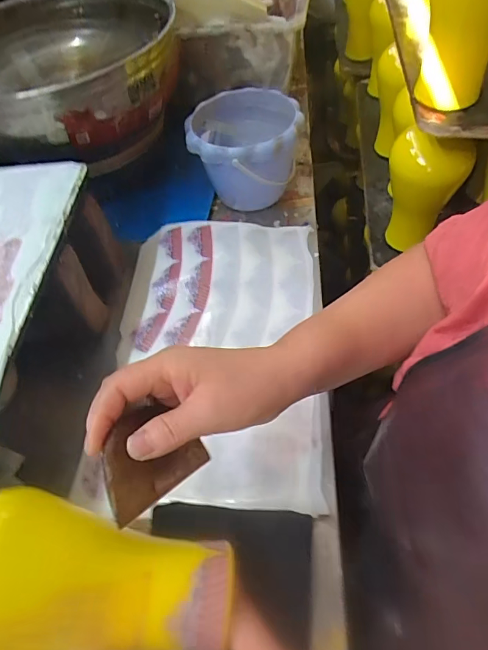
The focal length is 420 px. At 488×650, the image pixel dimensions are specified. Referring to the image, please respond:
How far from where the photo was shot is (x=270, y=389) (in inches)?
10.63

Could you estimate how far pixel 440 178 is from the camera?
0.533m

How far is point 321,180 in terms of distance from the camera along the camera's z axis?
101.3cm

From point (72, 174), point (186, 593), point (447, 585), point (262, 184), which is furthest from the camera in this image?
point (262, 184)

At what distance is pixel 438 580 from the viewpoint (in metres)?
0.210

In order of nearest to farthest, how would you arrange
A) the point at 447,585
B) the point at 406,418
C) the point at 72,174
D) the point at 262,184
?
the point at 447,585, the point at 406,418, the point at 72,174, the point at 262,184

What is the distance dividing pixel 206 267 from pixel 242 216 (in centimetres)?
11.6

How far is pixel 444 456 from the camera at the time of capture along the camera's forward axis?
0.221 m

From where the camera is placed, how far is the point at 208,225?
61.4 centimetres

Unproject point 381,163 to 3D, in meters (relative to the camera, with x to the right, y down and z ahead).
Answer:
(0.268, -0.310, 0.821)

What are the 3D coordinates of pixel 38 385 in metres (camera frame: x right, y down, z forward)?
(-0.232, 0.070, 0.478)

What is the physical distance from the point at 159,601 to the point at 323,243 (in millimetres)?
1094

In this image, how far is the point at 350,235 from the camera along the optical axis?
1143mm

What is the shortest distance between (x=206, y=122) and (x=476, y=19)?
360 millimetres

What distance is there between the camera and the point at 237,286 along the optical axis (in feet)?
1.833

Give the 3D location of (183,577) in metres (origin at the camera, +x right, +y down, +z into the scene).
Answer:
(-0.037, 0.152, 0.241)

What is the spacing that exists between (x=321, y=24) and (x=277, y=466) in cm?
172.2

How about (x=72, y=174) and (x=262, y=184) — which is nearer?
(x=72, y=174)

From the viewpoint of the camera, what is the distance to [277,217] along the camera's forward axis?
0.637m

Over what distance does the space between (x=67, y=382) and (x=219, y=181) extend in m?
0.339

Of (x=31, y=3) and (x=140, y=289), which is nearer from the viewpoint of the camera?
(x=140, y=289)

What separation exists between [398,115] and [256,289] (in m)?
0.359

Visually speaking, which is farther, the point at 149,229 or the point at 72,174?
the point at 149,229
